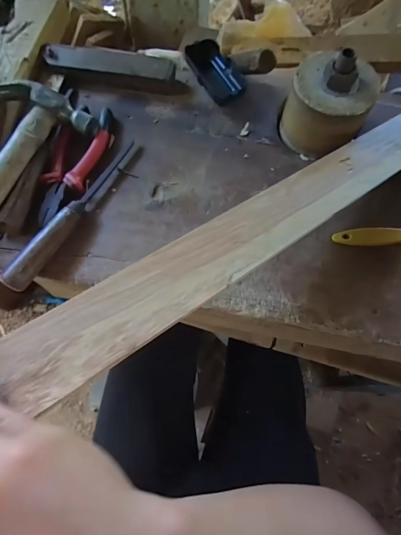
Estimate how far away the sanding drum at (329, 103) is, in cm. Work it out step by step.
Edge pixels: (353, 49), (295, 152)
True span across the line of sight ≈ 14.6 cm
Span in the image = √((353 - 295)² + (152 - 49)²) = 118 px
Focal length ≈ 320 px
Distance from the camera = focal length × true span / span in the image = 320 × 14.6 / 118 = 39.6 cm
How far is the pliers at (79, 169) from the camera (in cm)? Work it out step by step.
Edge pixels: (113, 116), (39, 228)
True span across the line of sight ≈ 17.3 cm
Span in the image = √((113 - 39)² + (228 - 116)²) = 134 px
Distance from the camera = focal length × true span / span in the image = 320 × 17.3 / 134 = 41.3 cm
